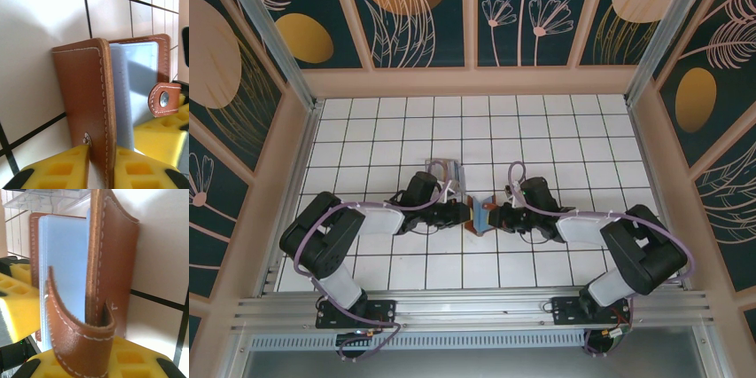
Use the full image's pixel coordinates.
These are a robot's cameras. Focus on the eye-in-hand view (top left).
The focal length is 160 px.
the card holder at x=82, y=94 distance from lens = 8.8 cm
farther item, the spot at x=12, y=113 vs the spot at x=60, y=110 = The spot at x=60, y=110
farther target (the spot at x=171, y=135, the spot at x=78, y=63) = The spot at x=171, y=135
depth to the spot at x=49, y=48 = 11.3 cm
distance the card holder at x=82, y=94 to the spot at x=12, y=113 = 4.5 cm
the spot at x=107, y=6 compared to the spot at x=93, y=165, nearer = The spot at x=93, y=165
